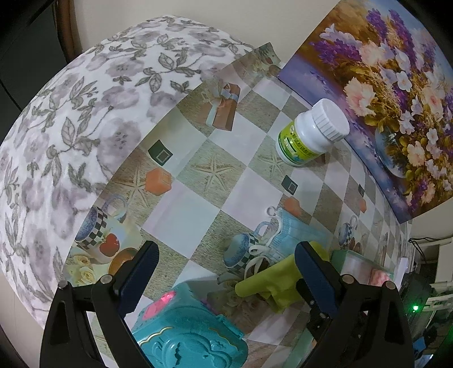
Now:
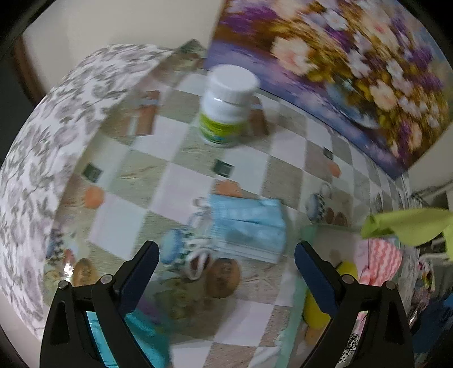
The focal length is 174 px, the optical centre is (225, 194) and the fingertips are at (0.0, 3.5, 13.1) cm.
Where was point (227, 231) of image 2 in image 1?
[283, 244]
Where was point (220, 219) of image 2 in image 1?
[281, 233]
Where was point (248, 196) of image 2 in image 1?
[304, 215]
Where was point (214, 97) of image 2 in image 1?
[314, 126]
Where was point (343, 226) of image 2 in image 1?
[362, 255]
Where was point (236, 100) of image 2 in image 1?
[332, 137]
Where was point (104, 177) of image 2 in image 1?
[173, 162]
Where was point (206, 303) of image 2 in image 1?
[253, 305]
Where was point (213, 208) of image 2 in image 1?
[278, 220]
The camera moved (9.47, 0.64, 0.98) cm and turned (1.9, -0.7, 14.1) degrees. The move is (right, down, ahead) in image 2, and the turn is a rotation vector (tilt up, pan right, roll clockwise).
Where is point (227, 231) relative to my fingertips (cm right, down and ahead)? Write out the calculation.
Same point in image 1: (283, 244)
Lens distortion: too large to triangulate
Estimated depth ≈ 19.7 cm
Right of the camera = (x − centre x) × depth / focal length = (227 − 225) × 19.7 / 174 = 0.2 cm
Down from the camera = (y − centre y) × depth / focal length = (231 − 194) × 19.7 / 174 = 4.2 cm
Offset = (right, down, depth) − fingertips = (0.2, 4.2, 19.7) − (0.0, 3.5, 13.1) = (0.2, 0.7, 6.6) cm
Is that point where the fingertips would close? no
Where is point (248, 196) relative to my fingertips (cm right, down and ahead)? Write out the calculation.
Same point in image 1: (304, 215)
Lens distortion: too large to triangulate
Estimated depth ≈ 22.5 cm
Right of the camera = (x − centre x) × depth / focal length = (248 − 225) × 22.5 / 174 = 3.0 cm
Down from the camera = (y − centre y) × depth / focal length = (196 − 194) × 22.5 / 174 = 0.3 cm
Offset = (right, down, depth) − fingertips = (3.0, 0.3, 22.5) − (0.0, 3.5, 13.1) = (3.0, -3.2, 9.4) cm
Is that point where the fingertips would close? no
